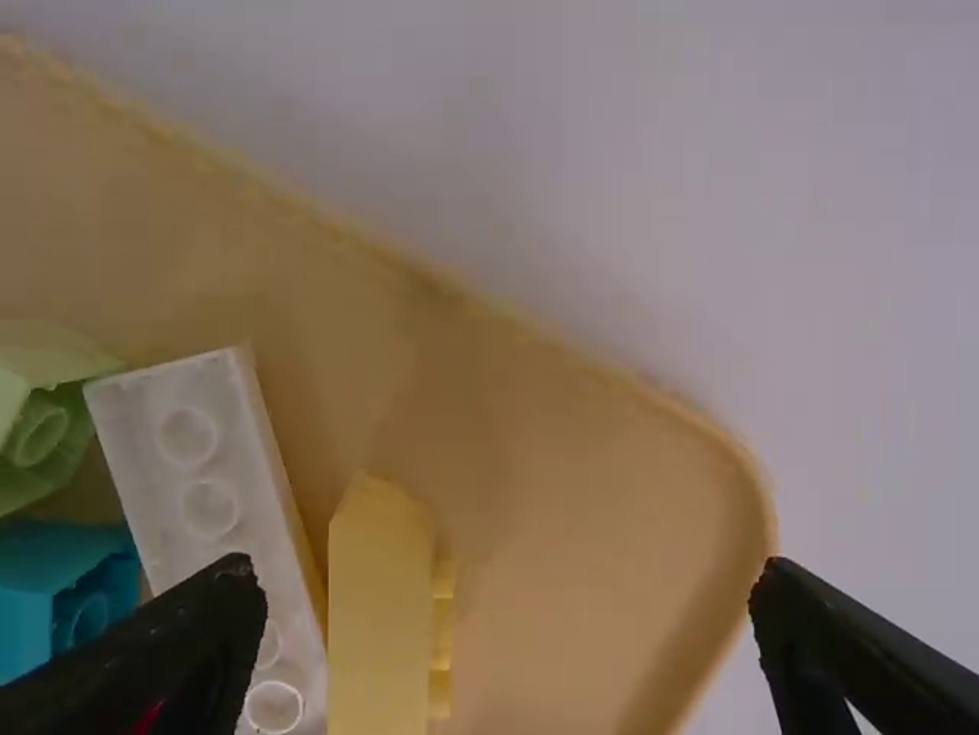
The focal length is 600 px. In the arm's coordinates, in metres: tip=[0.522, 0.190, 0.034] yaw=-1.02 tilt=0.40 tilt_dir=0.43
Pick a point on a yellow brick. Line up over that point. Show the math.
Yellow brick: pixel (380, 614)
Spot straight below the gripper: (494, 504)
Error right in the picture ≈ -0.023 m
Error up in the picture ≈ -0.013 m
Picture right, in the arm's axes = (cos(yaw), sin(yaw)) = (cos(-1.02), sin(-1.02)) = (0.523, -0.852)
Picture up, in the arm's axes = (-sin(yaw), cos(yaw)) = (0.852, 0.523)
Move = error right × picture right + error up × picture up = -0.023 × (0.523, -0.852) + (-0.013) × (0.852, 0.523) = (-0.023, 0.013) m
New position = tip + move = (0.522, 0.190) + (-0.023, 0.013) = (0.499, 0.203) m
Distance to move = √((-0.023)² + 0.013²) = 0.026 m
Lined up before the move (within 0.02 m)? 0.026 ≥ 0.02, so no
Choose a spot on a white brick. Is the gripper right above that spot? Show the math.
White brick: pixel (216, 507)
Spot straight below the gripper: (494, 504)
Error right in the picture ≈ -0.060 m
Error up in the picture ≈ 0.004 m
Picture right, in the arm's axes = (cos(yaw), sin(yaw)) = (cos(-1.02), sin(-1.02)) = (0.523, -0.852)
Picture up, in the arm's axes = (-sin(yaw), cos(yaw)) = (0.852, 0.523)
Move = error right × picture right + error up × picture up = -0.060 × (0.523, -0.852) + 0.004 × (0.852, 0.523) = (-0.028, 0.053) m
New position = tip + move = (0.522, 0.190) + (-0.028, 0.053) = (0.494, 0.243) m
Distance to move = √((-0.028)² + 0.053²) = 0.060 m
Lined up (within 0.02 m)? 0.060 ≥ 0.02, so no
